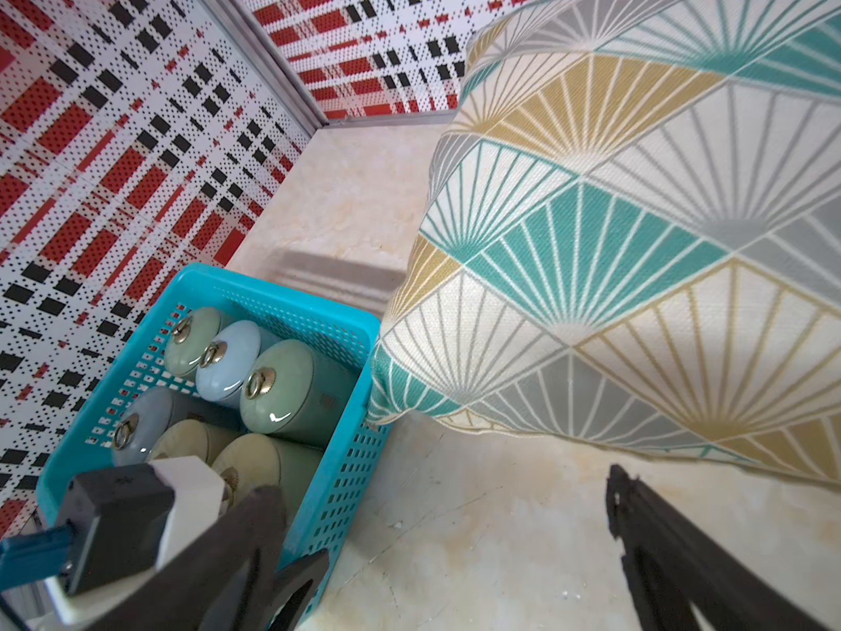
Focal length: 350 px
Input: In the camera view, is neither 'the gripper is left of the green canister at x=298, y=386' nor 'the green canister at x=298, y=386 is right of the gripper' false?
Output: No
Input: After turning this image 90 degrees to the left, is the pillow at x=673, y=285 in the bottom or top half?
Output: Top
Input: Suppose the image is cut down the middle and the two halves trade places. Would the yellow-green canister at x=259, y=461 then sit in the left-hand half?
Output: No
